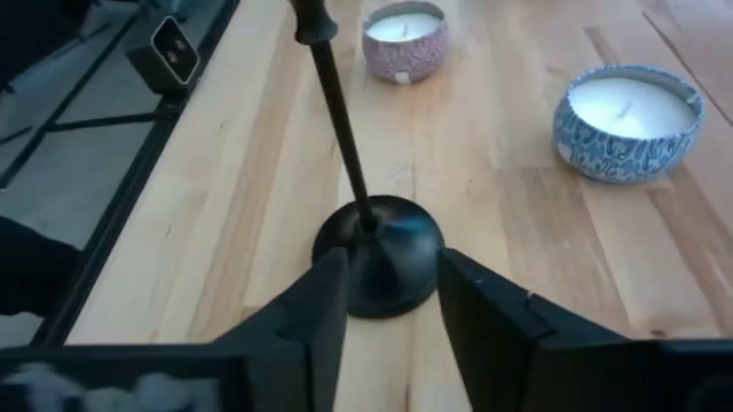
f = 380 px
### Vector, fingertips to the little blue-and-white candle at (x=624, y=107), camera axes x right, y down, z forward, centimeters.
[12.2, -6.8, 8.0]

### Vector, fingertips to the pink patterned candle jar, camera axes x right, y down, z forward, centimeters.
[1.9, -14.5, 15.9]

